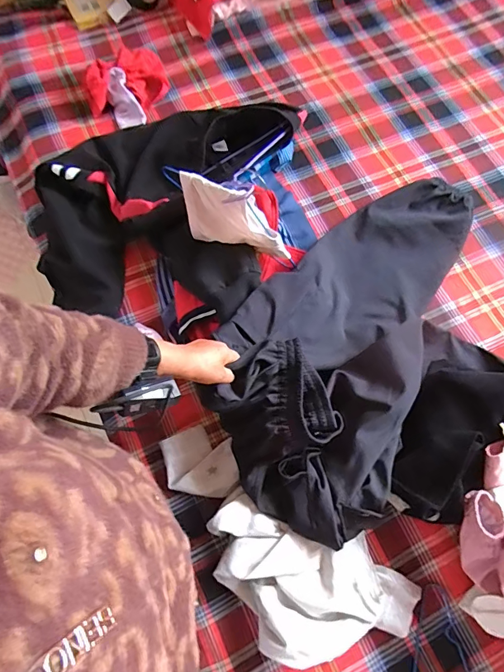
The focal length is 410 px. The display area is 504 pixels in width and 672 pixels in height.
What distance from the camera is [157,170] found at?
826 mm

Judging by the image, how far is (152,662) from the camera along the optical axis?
0.807ft

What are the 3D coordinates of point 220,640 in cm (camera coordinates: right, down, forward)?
(-4.7, 45.0, 61.3)

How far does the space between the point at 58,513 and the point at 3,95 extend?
106.5cm

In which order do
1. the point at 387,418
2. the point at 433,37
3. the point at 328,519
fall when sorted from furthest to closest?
the point at 433,37 → the point at 387,418 → the point at 328,519

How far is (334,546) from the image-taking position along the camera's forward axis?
59.7 centimetres

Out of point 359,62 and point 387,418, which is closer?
point 387,418

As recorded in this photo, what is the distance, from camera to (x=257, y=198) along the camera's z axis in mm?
809

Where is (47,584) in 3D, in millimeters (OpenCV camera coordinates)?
(-101, 122, 204)

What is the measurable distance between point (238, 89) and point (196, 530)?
91.9 cm

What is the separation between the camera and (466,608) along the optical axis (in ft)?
2.054

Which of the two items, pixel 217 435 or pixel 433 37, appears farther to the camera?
pixel 433 37

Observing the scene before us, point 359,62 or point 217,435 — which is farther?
point 359,62

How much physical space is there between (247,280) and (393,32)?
80.1 centimetres

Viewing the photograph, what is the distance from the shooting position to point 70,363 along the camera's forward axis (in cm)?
39.5

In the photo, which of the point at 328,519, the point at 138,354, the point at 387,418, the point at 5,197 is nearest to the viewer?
the point at 138,354

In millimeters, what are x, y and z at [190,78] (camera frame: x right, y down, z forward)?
(-144, -601, 967)

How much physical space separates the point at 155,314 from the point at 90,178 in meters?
0.302

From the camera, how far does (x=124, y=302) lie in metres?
0.776

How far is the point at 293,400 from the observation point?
602 mm

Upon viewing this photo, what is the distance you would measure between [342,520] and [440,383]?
26.4 cm

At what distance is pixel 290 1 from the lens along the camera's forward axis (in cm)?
99.6

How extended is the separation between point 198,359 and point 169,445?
8.26 inches
